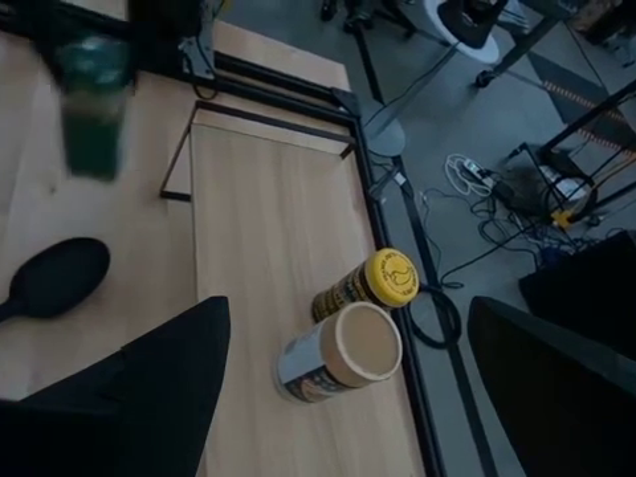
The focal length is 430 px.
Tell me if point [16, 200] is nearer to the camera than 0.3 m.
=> Nope
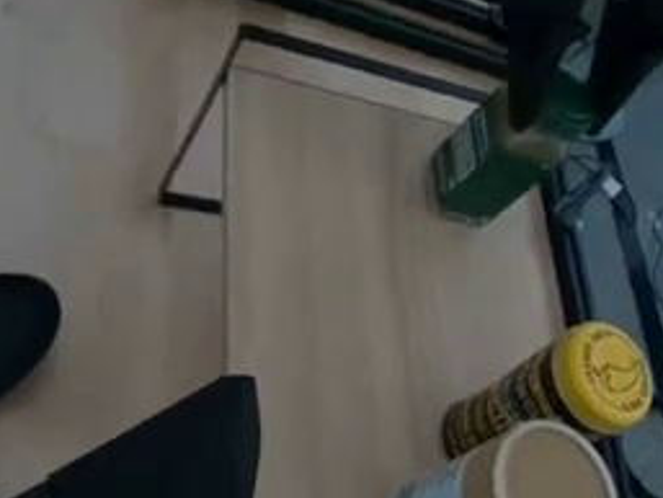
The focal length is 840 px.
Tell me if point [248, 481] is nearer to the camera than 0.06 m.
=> Nope
